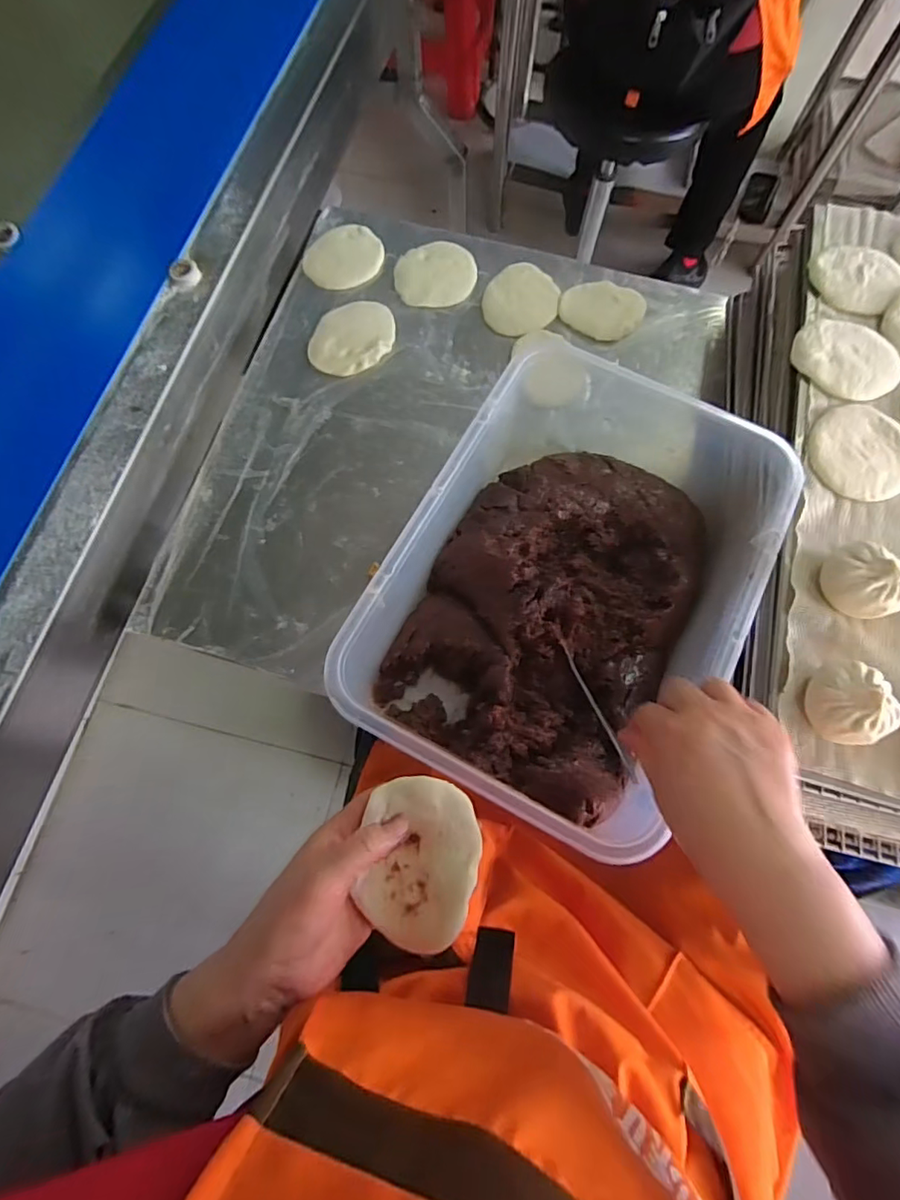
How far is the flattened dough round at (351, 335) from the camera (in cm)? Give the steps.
Edge pixels: (308, 340), (395, 340)
Physical size ≈ 10.3 cm
Size in the image = 395 − 308 = 87 px
Focal length ≈ 530 px
Distance from the camera = focal length × physical size / size in the image = 530 × 10.3 / 87 = 62.7 cm
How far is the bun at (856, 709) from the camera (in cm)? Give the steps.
Edge pixels: (801, 703), (899, 703)
Physical size ≈ 7.1 cm
Size in the image = 899 − 801 = 98 px
Distance from the camera = focal length × physical size / size in the image = 530 × 7.1 / 98 = 38.4 cm
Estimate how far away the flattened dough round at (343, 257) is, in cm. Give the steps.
Edge pixels: (303, 257), (385, 257)
Physical size ≈ 10.3 cm
Size in the image = 385 − 303 = 82 px
Distance from the camera = focal length × physical size / size in the image = 530 × 10.3 / 82 = 66.6 cm
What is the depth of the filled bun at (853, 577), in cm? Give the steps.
Edge pixels: (816, 581), (899, 581)
Physical size ≈ 6.5 cm
Size in the image = 899 − 816 = 83 px
Distance from the camera = focal length × physical size / size in the image = 530 × 6.5 / 83 = 41.5 cm
